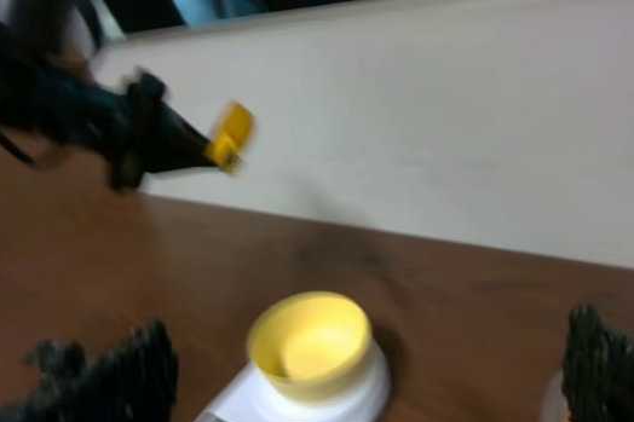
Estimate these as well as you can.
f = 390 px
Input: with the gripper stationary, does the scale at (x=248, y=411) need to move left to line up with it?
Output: no
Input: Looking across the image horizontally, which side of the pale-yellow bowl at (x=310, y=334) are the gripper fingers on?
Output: right
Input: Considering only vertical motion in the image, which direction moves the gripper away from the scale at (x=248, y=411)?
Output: up
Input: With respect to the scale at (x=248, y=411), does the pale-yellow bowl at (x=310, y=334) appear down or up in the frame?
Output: up
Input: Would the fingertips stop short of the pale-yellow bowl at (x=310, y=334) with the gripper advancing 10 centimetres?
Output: yes
